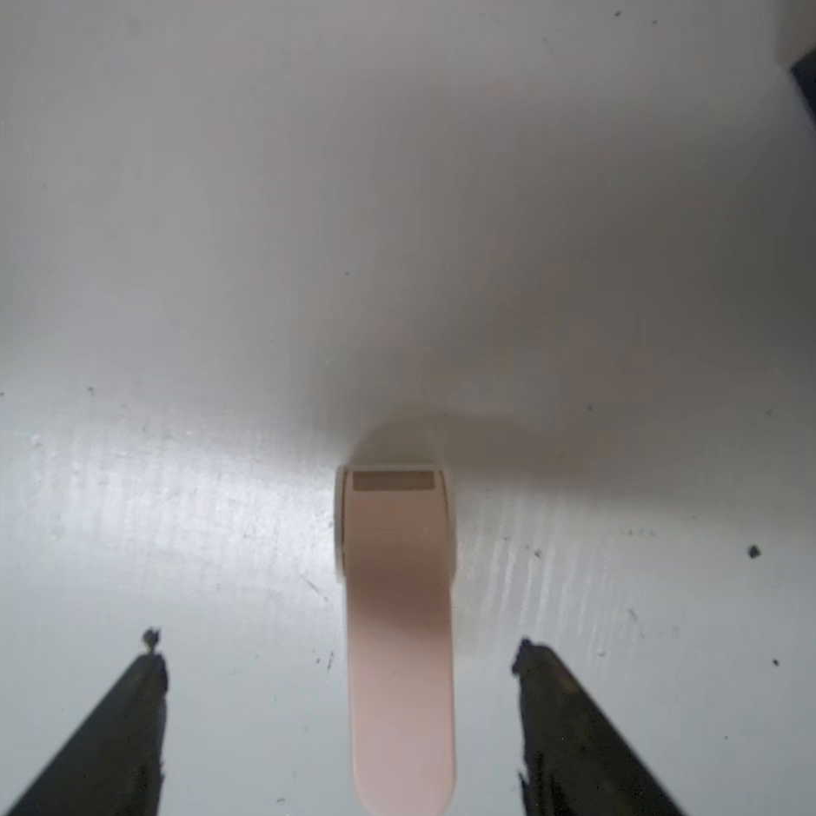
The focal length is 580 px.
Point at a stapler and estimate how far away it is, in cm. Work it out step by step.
Pixel: (400, 659)
Opposite edges: (347, 648), (452, 644)
Size in the image = √((452 − 347)² + (648 − 644)²) = 105 px
Real size ≈ 2.2 cm
Distance = focal length × real size ÷ size in the image = 580 × 2.2 ÷ 105 = 12.2 cm
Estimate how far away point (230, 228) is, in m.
0.15
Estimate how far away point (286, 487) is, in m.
0.16
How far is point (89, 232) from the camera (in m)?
0.15
